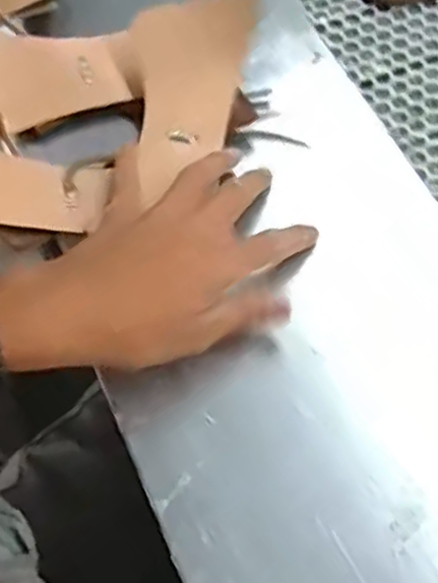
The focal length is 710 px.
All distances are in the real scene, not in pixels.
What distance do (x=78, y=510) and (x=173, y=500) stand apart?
0.158 m

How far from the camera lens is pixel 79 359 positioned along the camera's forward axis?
355 mm

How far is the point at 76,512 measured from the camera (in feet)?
1.688

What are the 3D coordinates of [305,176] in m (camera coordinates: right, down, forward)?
(0.060, -0.079, 0.486)

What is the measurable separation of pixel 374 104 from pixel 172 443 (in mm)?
303

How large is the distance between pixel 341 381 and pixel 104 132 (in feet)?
0.784

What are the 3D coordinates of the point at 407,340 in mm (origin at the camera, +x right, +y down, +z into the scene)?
(117, 31, 435)

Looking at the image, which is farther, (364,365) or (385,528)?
(364,365)

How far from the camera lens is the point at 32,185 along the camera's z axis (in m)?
0.445

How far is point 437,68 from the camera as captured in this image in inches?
21.58

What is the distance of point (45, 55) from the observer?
1.630 ft

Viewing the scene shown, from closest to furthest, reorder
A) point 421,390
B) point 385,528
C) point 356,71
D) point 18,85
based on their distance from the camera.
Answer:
1. point 385,528
2. point 421,390
3. point 18,85
4. point 356,71

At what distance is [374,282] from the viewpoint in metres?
0.453

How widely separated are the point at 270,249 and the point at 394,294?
9.6 centimetres

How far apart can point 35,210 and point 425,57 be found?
32.9 centimetres

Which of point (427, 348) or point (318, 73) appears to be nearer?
point (427, 348)

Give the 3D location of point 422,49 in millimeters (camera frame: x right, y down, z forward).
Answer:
(162, -193, 557)

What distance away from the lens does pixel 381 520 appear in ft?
1.243

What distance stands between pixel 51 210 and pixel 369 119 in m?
0.238

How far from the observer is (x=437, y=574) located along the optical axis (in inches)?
14.31

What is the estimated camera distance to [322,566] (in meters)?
0.372

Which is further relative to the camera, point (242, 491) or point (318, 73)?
point (318, 73)

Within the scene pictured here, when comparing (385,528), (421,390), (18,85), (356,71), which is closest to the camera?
(385,528)
